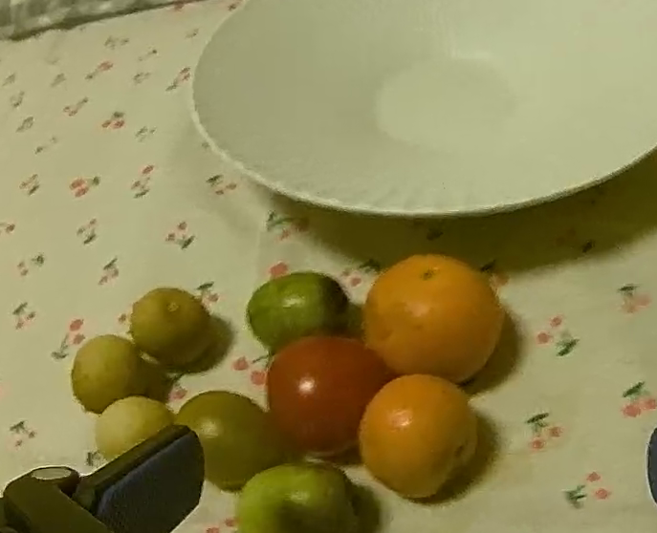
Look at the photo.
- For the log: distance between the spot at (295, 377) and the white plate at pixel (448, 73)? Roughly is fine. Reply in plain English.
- I get 18cm.
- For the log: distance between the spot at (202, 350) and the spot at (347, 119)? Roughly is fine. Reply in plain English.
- I get 12cm.
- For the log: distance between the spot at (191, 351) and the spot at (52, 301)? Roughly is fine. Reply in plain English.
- I get 8cm.
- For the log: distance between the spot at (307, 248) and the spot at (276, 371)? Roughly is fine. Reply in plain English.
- I get 7cm.
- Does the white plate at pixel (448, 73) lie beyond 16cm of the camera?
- Yes.
